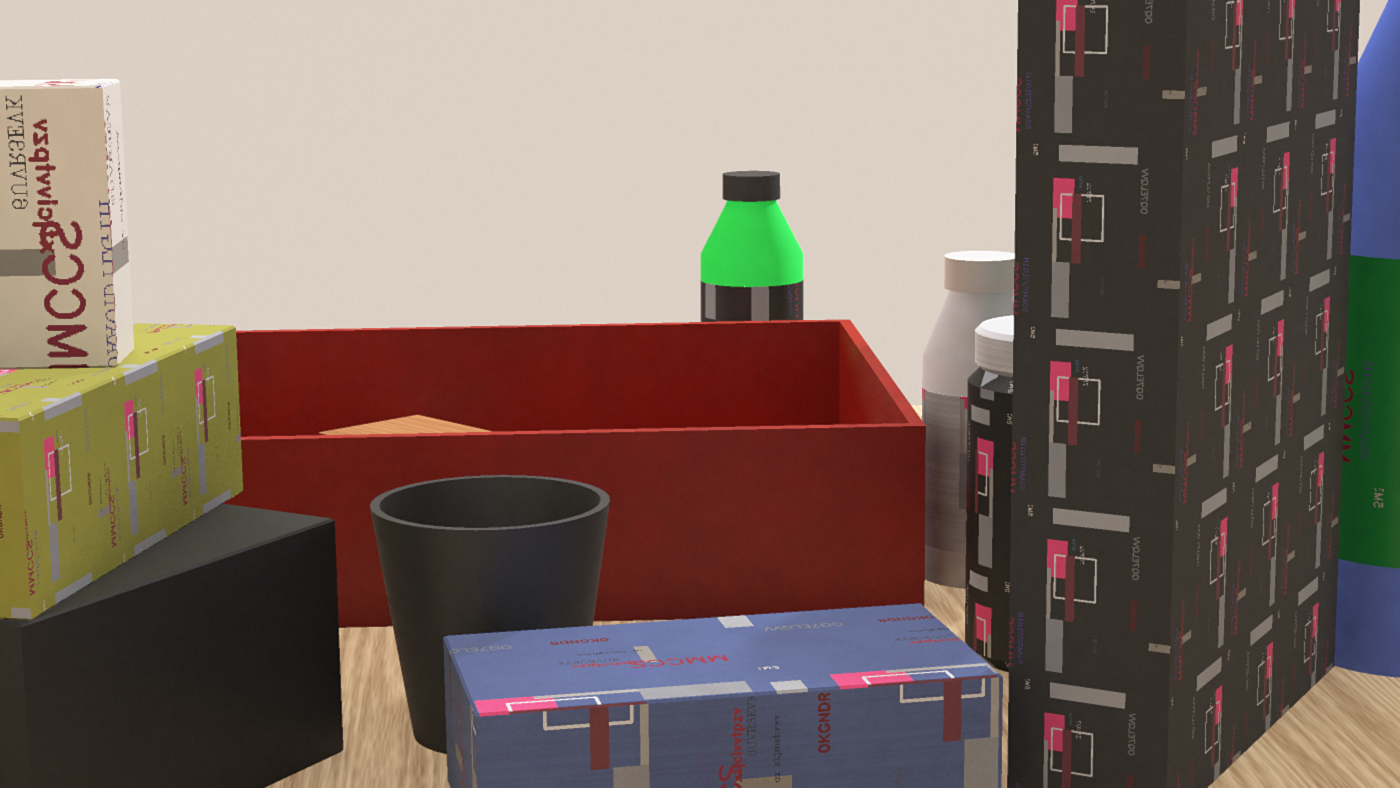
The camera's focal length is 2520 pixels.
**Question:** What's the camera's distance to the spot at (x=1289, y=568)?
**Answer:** about 84.6 centimeters

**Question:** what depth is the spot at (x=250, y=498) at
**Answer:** about 96.2 centimeters

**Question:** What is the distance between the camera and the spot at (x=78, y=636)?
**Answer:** about 71.5 centimeters

